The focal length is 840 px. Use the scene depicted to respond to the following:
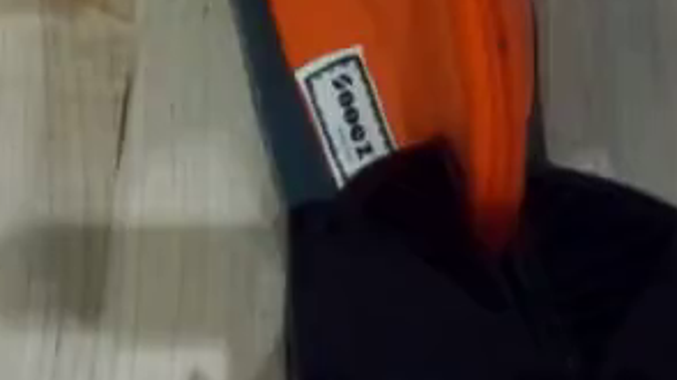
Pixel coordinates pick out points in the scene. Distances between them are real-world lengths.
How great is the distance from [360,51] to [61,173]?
0.355 ft

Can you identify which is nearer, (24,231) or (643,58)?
(24,231)

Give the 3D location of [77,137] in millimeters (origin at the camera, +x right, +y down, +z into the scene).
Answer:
(-81, -16, 254)

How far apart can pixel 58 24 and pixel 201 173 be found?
6.8cm

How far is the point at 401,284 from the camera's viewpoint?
0.456 feet

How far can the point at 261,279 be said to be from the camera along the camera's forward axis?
0.830 ft

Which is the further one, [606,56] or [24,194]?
[606,56]

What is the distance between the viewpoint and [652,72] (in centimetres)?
28.5

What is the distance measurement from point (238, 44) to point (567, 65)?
10.9 centimetres

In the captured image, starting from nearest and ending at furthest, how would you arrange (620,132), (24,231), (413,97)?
(413,97)
(24,231)
(620,132)

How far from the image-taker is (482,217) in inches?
6.53

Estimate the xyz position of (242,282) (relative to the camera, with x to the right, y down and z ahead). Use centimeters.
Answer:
(-2.9, 2.7, 25.2)

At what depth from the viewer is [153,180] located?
10.03 inches

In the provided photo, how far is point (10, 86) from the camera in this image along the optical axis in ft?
0.836

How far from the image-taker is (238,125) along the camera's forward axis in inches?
10.32

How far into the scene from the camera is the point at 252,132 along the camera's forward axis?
0.262 m

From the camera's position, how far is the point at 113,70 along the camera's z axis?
10.25 inches

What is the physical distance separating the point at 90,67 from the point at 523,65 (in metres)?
0.148

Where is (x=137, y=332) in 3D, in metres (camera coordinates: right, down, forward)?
(-0.059, 0.042, 0.245)

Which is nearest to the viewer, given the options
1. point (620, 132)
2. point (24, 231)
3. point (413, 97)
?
point (413, 97)

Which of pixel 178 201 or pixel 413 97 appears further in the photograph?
pixel 178 201

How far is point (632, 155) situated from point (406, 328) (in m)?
0.172

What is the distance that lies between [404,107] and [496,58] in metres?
0.030
